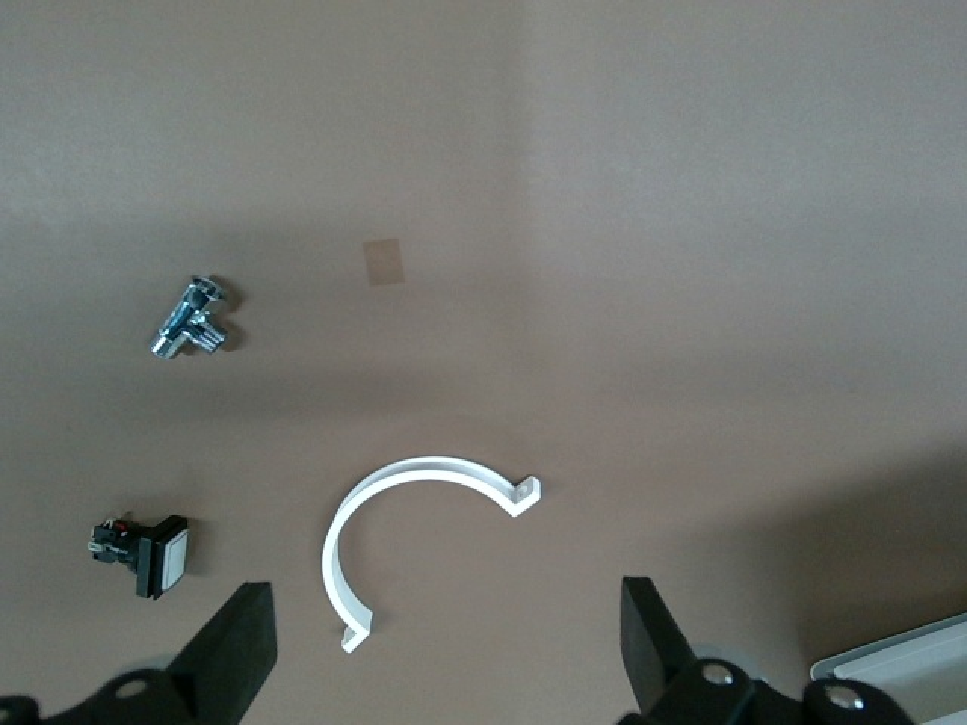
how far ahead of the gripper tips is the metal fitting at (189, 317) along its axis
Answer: Roughly 22.0 cm
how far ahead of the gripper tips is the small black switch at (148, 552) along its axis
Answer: Roughly 23.4 cm
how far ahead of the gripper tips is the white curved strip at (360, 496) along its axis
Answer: Roughly 25.0 cm
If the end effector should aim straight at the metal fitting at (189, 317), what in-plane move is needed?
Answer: 18.3 cm left, then 7.6 cm up
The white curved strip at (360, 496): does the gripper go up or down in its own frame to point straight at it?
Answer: Down
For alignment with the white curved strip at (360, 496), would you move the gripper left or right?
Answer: Left
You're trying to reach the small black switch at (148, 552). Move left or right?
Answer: Left
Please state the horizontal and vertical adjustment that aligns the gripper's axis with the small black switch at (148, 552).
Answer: 22.7 cm left, then 8.7 cm down
